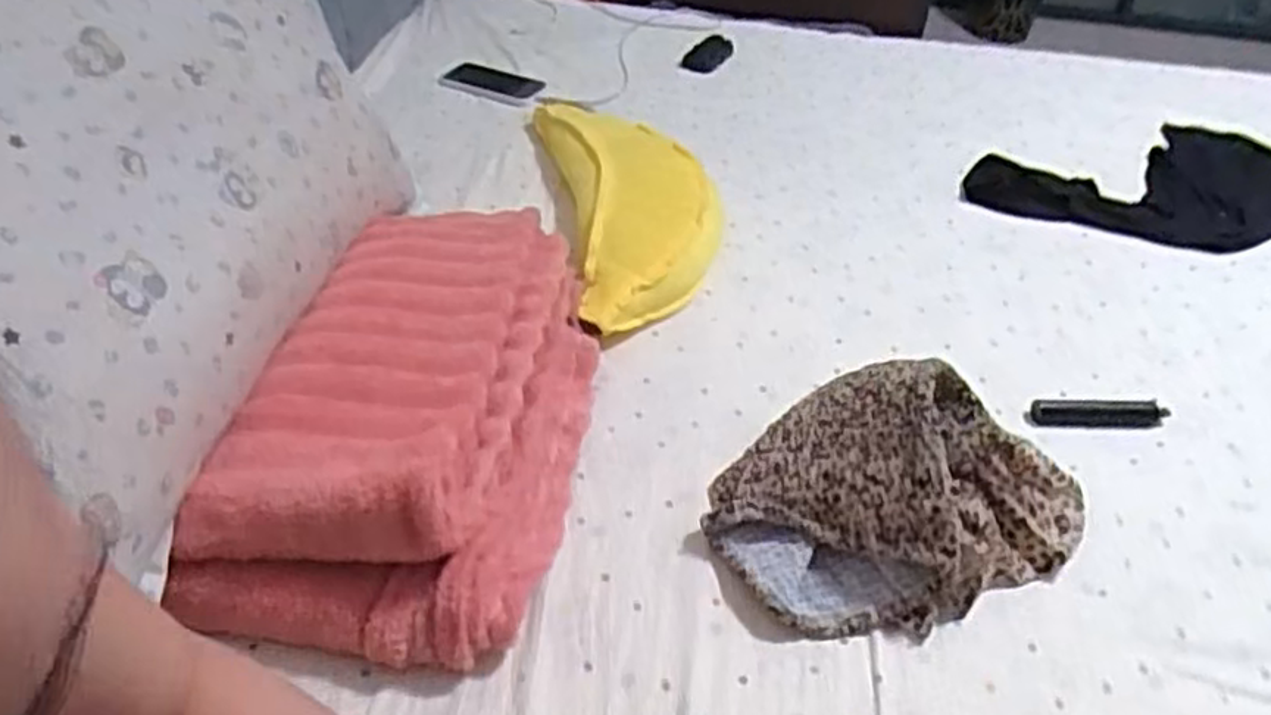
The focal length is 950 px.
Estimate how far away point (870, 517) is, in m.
0.67
